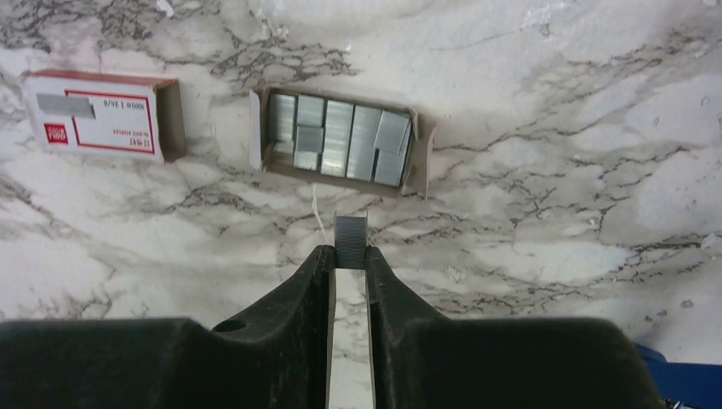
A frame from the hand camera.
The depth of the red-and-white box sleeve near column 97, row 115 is 17.3 centimeters.
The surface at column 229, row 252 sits 21.4 centimeters from the camera.
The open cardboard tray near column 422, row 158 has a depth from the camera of 17.5 centimeters.
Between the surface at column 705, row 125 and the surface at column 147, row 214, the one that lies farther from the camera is the surface at column 147, row 214.
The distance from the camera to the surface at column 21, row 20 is 17.6 centimeters.
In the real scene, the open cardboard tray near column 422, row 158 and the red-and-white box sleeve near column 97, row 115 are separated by 15.5 centimeters, point to point.
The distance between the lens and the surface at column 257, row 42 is 16.7 centimeters.
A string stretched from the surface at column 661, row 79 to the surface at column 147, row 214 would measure 26.1 centimeters.
